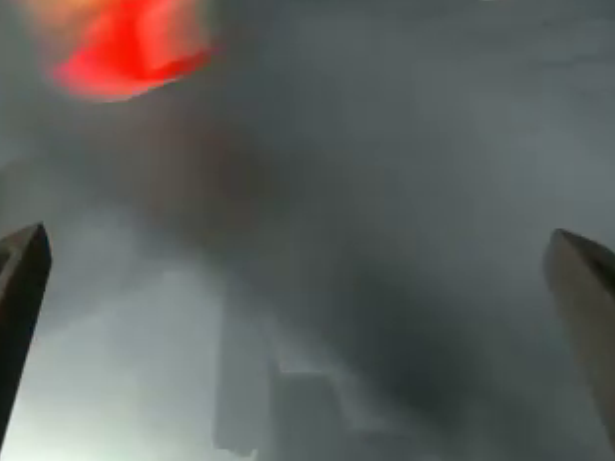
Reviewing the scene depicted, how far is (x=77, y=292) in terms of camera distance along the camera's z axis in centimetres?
25.6

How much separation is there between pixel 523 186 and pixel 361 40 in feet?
0.313

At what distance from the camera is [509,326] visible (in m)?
0.261

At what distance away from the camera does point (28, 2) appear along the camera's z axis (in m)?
0.319

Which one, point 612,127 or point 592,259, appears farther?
point 612,127

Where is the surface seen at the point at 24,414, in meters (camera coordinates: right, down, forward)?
(-0.107, 0.070, 0.234)

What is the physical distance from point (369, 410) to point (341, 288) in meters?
0.050

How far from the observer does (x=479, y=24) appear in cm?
26.8

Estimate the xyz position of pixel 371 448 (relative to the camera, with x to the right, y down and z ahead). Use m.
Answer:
(0.023, 0.080, 0.236)

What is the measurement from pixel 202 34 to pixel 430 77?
10.9 cm

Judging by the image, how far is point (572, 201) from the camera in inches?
11.10

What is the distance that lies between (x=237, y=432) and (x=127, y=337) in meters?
0.057

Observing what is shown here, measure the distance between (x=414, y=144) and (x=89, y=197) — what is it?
14.5cm

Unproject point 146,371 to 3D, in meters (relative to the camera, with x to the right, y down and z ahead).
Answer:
(-0.062, 0.055, 0.244)

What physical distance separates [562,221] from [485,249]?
0.120ft

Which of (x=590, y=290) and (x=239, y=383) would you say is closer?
(x=590, y=290)

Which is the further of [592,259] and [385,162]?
[385,162]

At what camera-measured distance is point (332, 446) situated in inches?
9.29

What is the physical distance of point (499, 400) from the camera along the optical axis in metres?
0.247

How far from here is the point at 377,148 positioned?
29.3cm

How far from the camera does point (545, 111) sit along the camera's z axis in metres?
0.280
